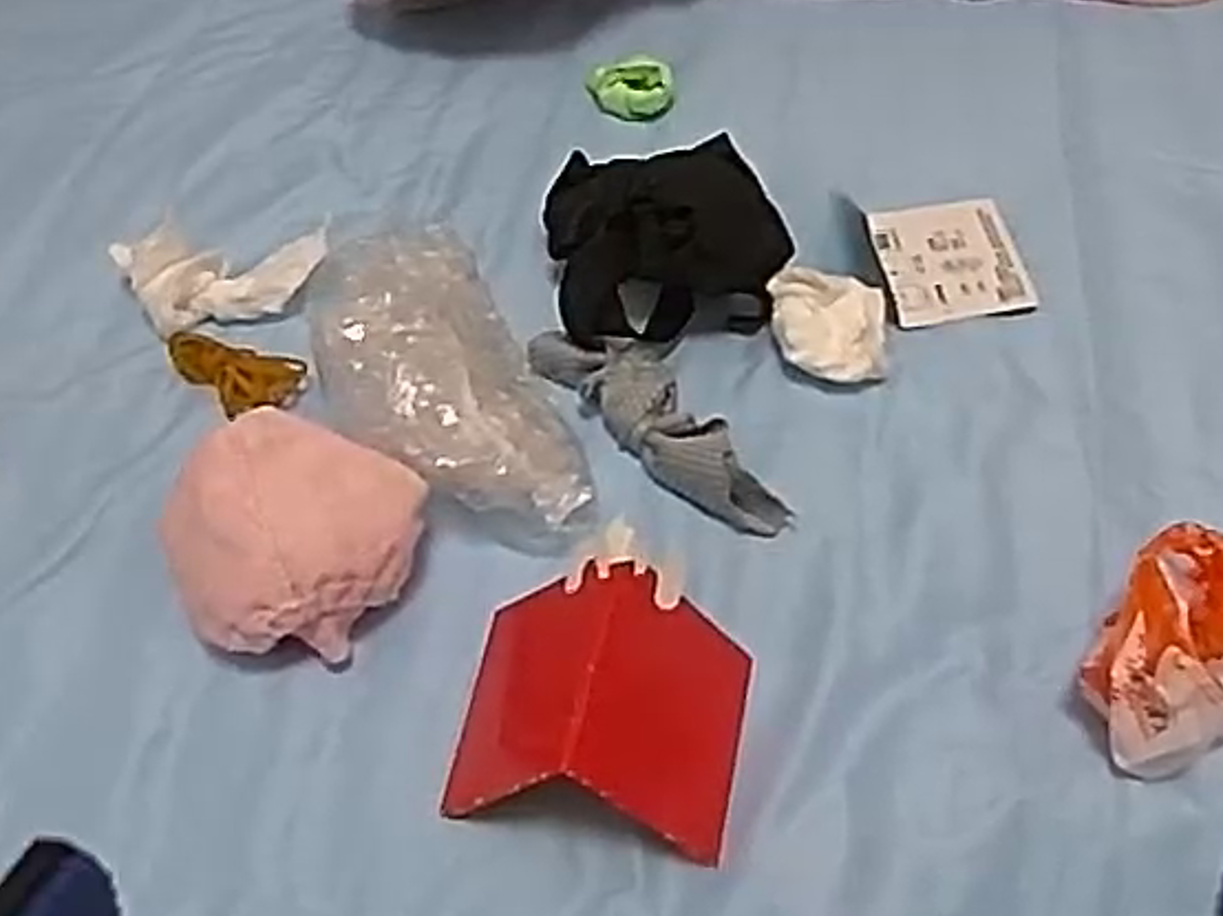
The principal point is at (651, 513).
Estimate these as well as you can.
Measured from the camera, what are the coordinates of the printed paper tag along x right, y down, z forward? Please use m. (0.139, -0.104, 0.665)
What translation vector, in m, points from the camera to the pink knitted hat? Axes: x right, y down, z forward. (-0.142, 0.019, 0.488)
